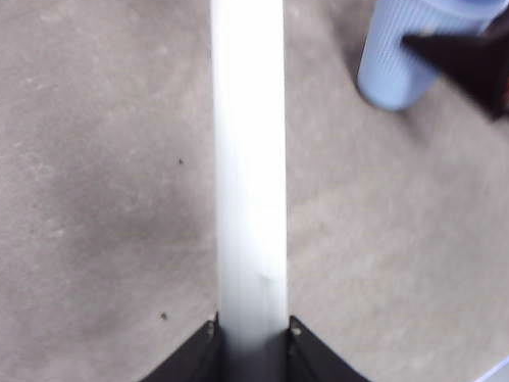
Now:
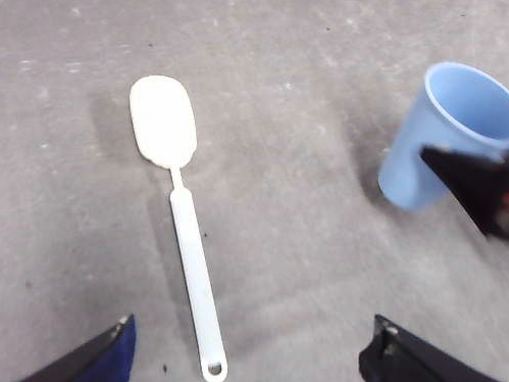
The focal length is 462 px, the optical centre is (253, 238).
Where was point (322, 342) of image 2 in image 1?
[330, 257]
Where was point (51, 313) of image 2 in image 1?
[26, 279]
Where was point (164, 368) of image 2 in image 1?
[163, 316]
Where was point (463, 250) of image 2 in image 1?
[473, 127]
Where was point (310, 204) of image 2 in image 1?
[294, 105]
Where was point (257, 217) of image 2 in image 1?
hidden
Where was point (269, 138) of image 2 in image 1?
hidden
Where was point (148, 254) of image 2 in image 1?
[120, 195]
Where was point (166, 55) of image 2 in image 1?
out of view
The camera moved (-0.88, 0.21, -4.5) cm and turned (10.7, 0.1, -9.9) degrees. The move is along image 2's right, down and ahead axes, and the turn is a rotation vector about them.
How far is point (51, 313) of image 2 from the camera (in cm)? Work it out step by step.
Same point in image 1: (26, 279)
Lens distortion: small
Corrected for the turn = (26, 279) rotated by (-10.7, -0.1, 9.9) degrees = (8, 326)
Disparity in x = 8 - 51 = -43 px
Pixels from centre = 8 - 253 = -245 px
Depth = (focal length × move right - pixels from centre × move ahead) / disparity = (462 × (-0.88) - (-245) × (-4.5)) / (-43) = (-406.56 - 1102.5) / (-43) = -1509.06 / (-43) = 35.1 cm
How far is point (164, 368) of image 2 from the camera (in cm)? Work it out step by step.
Same point in image 1: (163, 316)
Lens distortion: small
Corrected for the turn = (163, 316) rotated by (-10.7, -0.1, 9.9) degrees = (138, 390)
Disparity in x = 138 - 164 = -26 px
Pixels from centre = 138 - 253 = -115 px
Depth = (focal length × move right - pixels from centre × move ahead) / disparity = (462 × (-0.88) - (-115) × (-4.5)) / (-26) = (-406.56 - 517.5) / (-26) = -924.06 / (-26) = 35.5 cm
